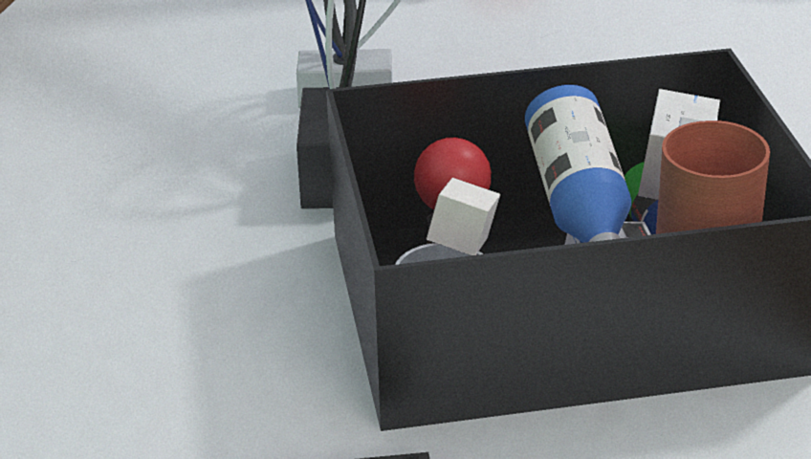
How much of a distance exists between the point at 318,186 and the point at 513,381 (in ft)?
1.222

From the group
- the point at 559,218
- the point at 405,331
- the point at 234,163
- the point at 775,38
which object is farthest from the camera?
the point at 775,38

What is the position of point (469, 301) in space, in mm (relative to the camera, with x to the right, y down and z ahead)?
(52, 59, 1318)

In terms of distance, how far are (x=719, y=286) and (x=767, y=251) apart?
49 mm

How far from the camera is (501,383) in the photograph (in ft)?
4.507

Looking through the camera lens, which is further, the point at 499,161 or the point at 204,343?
the point at 499,161

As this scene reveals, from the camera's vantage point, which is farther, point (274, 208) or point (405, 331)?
point (274, 208)

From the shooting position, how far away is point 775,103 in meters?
1.825

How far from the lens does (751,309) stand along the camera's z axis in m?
1.374

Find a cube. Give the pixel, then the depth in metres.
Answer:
[463,216], 1.387 metres

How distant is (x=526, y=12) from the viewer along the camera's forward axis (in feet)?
6.644

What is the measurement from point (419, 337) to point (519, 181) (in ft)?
1.105

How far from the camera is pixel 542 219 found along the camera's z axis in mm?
1637

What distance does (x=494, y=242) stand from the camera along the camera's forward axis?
5.267 ft

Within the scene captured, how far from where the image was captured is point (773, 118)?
1472 mm

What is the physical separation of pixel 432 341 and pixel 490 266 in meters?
0.085

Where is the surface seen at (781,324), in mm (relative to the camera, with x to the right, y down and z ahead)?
(325, 82, 1390)

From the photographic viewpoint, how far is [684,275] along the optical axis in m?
1.341
